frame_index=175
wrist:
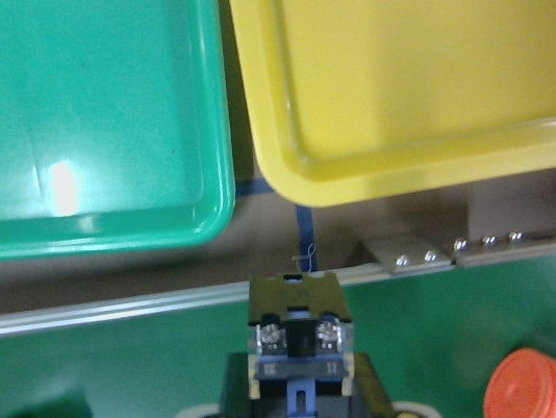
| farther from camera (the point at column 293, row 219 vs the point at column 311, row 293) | point at column 293, row 219 |
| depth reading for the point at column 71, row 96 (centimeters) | 29 |
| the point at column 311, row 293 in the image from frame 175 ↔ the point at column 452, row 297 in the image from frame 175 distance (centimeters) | 13 |
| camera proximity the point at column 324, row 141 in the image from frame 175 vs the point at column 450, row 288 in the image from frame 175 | point at column 450, row 288 in the image from frame 175 |
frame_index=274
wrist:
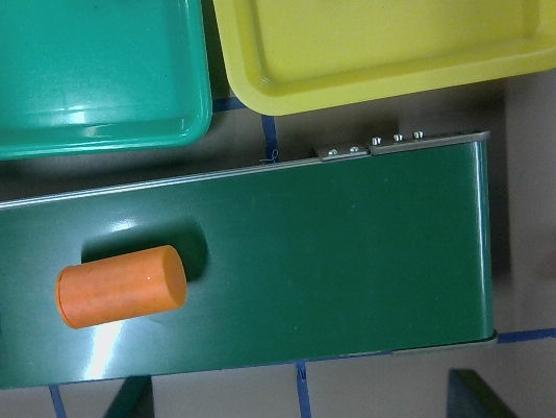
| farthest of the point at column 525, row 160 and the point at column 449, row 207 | point at column 525, row 160 |
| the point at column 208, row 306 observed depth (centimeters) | 36 |
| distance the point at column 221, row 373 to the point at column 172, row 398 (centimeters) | 6 |
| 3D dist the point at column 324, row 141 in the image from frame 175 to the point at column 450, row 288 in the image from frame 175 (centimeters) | 11 |
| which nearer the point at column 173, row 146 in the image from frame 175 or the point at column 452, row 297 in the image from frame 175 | point at column 452, row 297 in the image from frame 175 |
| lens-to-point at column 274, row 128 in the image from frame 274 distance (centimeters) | 40 |
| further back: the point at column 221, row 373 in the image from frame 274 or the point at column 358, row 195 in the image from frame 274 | point at column 221, row 373 in the image from frame 274 |
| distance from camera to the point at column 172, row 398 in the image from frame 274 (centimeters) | 47 |
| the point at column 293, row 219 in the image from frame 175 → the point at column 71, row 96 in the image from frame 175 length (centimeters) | 16 |
